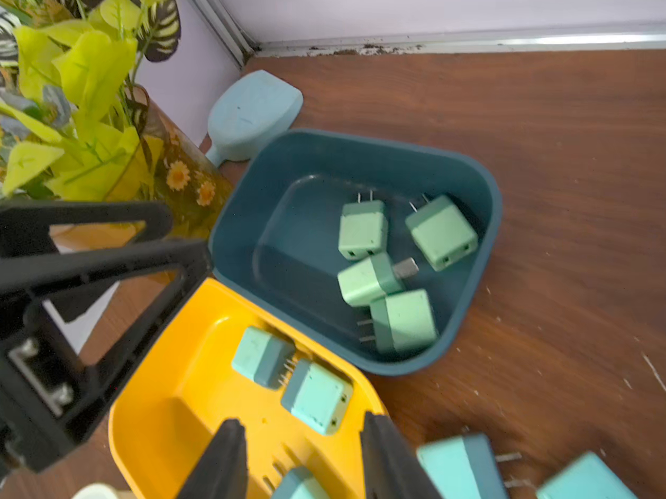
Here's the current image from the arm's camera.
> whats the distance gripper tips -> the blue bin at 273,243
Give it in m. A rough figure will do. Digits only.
0.33
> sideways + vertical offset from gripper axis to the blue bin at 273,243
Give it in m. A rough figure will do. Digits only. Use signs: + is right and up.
(-0.02, -0.11)
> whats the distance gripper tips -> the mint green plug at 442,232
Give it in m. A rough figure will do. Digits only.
0.24
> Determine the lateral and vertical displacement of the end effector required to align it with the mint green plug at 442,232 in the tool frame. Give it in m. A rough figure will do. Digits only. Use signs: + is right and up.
(0.12, -0.04)
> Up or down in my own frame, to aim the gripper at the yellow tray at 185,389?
down
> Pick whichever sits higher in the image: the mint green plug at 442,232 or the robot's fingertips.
the mint green plug at 442,232
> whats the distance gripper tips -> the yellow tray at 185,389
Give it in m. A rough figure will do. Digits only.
0.32
